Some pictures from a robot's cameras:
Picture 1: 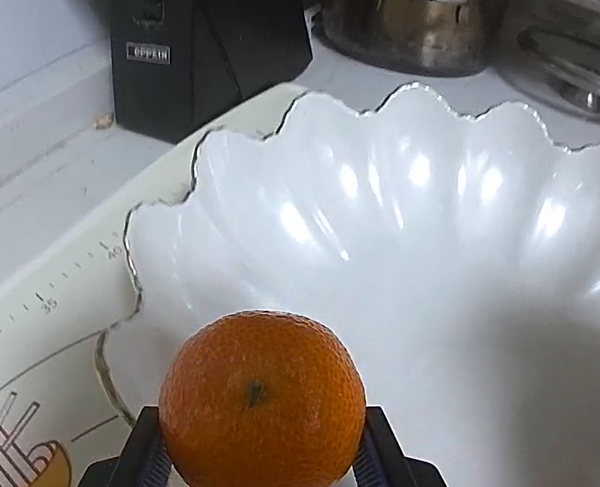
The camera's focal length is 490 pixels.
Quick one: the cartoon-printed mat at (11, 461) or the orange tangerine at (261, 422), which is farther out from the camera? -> the cartoon-printed mat
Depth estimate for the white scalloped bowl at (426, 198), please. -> 27 centimetres
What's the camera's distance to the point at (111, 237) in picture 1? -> 28 centimetres
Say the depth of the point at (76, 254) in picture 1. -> 27 centimetres
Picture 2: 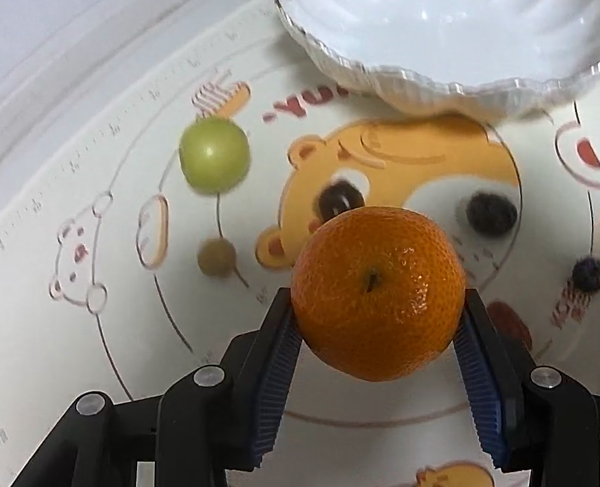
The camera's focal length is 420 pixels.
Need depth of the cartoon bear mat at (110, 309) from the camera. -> 25 centimetres
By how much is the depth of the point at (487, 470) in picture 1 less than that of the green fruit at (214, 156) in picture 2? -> 7 centimetres
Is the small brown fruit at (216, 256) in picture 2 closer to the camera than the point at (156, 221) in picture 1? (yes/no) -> no
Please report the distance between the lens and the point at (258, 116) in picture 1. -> 36 centimetres
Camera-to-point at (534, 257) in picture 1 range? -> 26 centimetres
